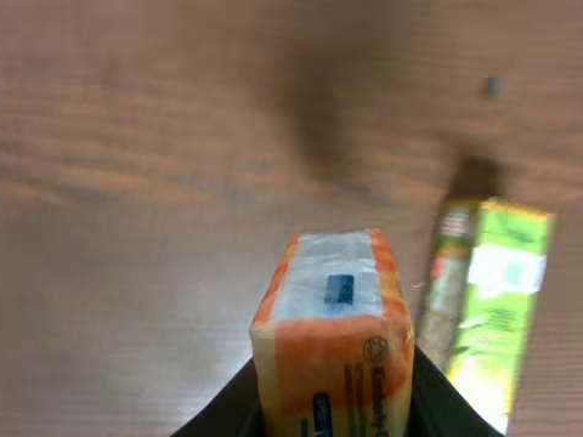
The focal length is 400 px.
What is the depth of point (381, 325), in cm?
6.3
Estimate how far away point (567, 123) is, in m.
0.26
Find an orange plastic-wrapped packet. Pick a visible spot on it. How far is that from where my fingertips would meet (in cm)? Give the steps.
Where the fingertips would meet: at (331, 358), depth: about 9.5 cm
Orange plastic-wrapped packet: at (330, 333), depth: about 6.3 cm
Ahead = object depth - fingertip depth = 6.3 - 9.5 = -3.2 cm
Right of the fingertips: about 0.0 cm
Down from the fingertips: about -1.5 cm
Straight-line distance = sqrt(ahead^2 + right^2 + down^2) = sqrt((-3.2)^2 + 0.0^2 + (-1.5)^2) = 3.5 cm
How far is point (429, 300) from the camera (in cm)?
24.9
